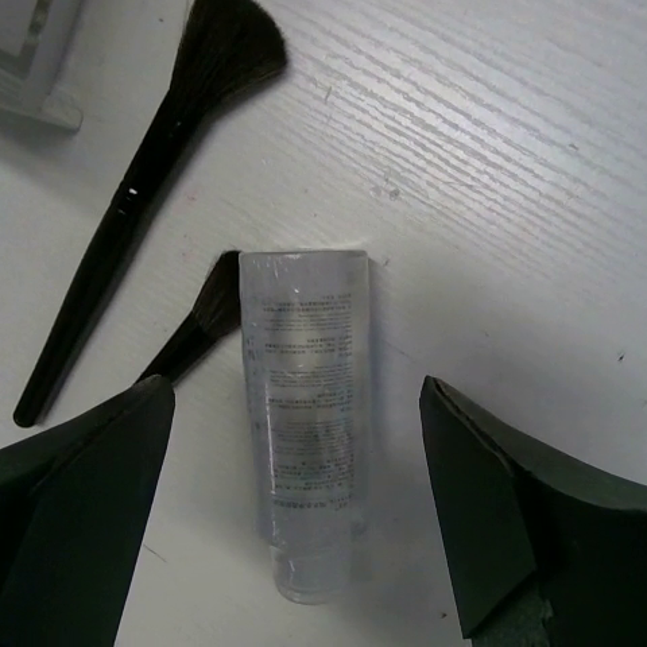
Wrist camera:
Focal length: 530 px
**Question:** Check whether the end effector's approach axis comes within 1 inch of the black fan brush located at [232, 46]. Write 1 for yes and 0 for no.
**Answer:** 0

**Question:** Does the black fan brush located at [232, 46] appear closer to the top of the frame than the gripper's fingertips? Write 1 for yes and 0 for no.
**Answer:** 1

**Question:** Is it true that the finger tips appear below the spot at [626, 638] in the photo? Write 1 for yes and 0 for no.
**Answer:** 0

